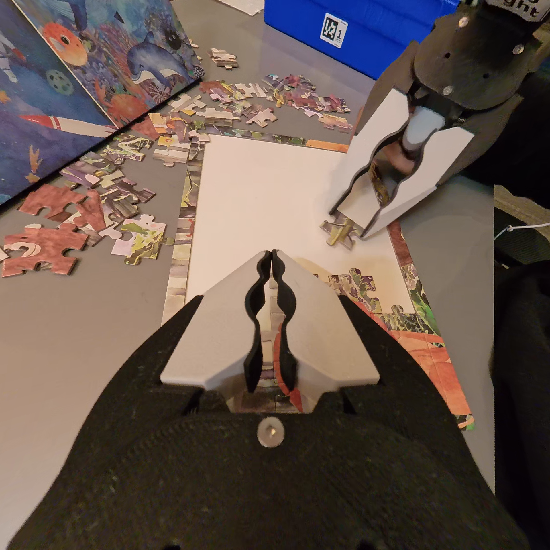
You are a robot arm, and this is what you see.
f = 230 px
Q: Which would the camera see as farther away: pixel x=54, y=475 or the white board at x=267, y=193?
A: white board at x=267, y=193
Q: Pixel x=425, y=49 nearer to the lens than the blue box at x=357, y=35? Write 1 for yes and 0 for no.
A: 1
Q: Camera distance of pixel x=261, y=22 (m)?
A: 0.420
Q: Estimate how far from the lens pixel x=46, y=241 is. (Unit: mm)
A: 166
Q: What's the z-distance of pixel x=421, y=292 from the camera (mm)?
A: 210
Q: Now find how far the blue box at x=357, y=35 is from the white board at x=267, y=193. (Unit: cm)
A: 35.3
